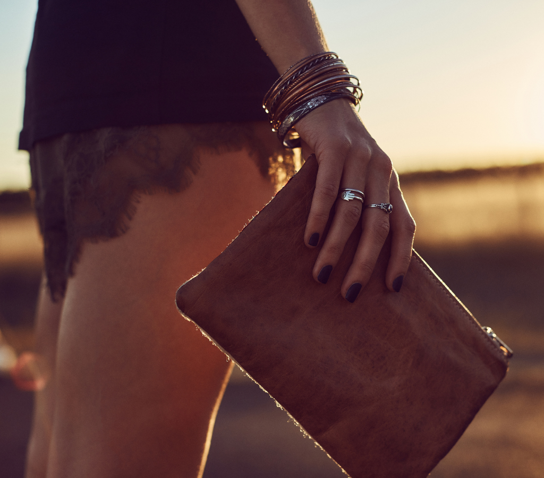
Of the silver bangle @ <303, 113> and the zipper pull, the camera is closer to the silver bangle.
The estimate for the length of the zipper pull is 3.3 centimeters.
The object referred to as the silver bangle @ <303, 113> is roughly 5.8 centimeters long.
